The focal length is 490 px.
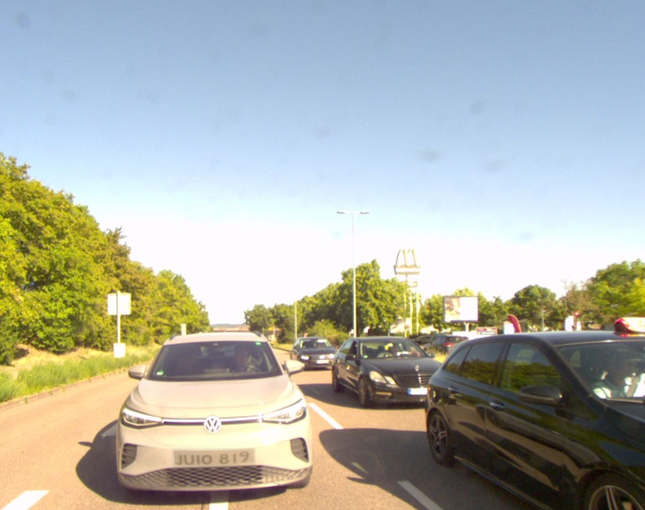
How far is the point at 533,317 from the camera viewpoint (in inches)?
2797

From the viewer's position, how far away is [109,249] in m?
37.7

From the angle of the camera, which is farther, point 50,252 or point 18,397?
point 50,252

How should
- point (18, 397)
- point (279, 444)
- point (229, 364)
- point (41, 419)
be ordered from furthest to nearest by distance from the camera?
1. point (18, 397)
2. point (41, 419)
3. point (229, 364)
4. point (279, 444)

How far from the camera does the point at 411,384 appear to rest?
9.67 m

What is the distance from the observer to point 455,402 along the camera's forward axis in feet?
17.6

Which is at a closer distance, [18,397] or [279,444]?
[279,444]

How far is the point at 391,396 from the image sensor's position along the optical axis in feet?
31.5

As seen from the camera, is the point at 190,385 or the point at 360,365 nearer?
the point at 190,385

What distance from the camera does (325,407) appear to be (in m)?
11.0

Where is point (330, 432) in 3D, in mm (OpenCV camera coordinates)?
(107, 3003, 8095)

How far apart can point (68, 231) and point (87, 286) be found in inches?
149

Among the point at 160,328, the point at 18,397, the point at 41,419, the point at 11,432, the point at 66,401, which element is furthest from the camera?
the point at 160,328

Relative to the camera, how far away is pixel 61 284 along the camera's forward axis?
26810mm

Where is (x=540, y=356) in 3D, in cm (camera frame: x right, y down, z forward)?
(185, 92, 464)

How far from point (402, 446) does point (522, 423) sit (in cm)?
372

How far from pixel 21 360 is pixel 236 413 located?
22.7 metres

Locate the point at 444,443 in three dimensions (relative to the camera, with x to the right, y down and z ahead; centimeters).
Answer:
(132, 213, 556)

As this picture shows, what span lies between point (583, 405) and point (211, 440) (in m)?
3.60

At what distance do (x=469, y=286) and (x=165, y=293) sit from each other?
4502 cm

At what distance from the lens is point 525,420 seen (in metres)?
3.87

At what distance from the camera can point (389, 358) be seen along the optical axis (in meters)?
12.2

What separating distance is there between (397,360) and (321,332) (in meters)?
28.3
